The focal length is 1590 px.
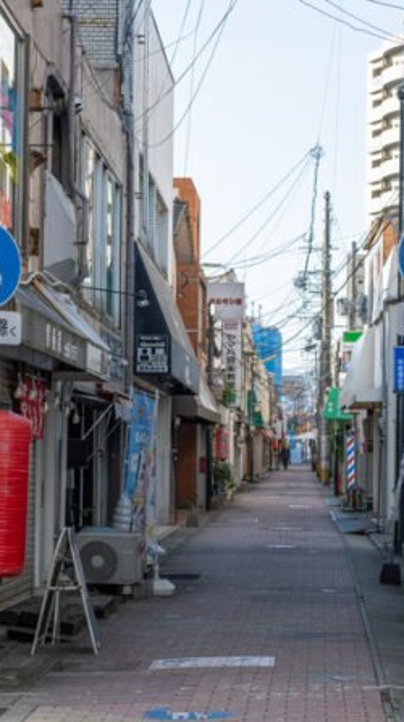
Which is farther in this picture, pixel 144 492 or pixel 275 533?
pixel 275 533

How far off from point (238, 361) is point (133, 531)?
54.0 metres

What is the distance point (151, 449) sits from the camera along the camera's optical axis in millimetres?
22464

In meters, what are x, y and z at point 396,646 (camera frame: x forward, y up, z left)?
(15.90, -2.87, -1.96)

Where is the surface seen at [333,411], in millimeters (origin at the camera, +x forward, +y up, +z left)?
(62385, -2010, -5195)

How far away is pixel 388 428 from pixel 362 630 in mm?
19461

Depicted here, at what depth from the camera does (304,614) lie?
18.8m

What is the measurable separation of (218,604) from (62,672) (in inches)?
229

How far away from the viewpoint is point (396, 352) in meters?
28.4

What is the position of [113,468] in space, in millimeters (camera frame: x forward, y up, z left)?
(29932, -2029, 1660)

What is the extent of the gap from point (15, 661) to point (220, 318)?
50.0 meters

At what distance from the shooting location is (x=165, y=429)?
40.1 meters

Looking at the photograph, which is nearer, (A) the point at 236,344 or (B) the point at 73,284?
(B) the point at 73,284

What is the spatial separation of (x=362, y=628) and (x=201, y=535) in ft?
61.1

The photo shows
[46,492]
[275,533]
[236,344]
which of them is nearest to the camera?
[46,492]

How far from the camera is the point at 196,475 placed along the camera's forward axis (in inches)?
1855

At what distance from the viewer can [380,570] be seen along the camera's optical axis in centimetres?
2484

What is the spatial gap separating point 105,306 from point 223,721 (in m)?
15.7

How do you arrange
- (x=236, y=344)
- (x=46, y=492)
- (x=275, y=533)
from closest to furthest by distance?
(x=46, y=492), (x=275, y=533), (x=236, y=344)

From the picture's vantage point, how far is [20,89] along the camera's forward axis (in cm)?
1776

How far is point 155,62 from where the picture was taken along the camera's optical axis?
123 ft

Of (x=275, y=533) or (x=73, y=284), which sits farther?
(x=275, y=533)

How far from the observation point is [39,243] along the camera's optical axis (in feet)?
62.8
